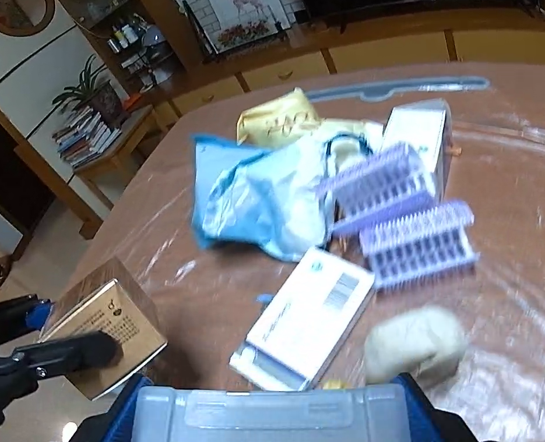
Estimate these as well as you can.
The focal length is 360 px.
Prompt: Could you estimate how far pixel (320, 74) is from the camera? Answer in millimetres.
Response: Close to 1658 mm.

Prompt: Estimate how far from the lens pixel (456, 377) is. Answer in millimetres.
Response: 170 mm or so.

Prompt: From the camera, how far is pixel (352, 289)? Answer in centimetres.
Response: 22.0 cm.

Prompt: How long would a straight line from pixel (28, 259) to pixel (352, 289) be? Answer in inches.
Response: roughly 129.2 in

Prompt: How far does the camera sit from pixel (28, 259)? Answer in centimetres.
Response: That's 264.3 cm.

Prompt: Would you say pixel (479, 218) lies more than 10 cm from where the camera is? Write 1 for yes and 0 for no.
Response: 1

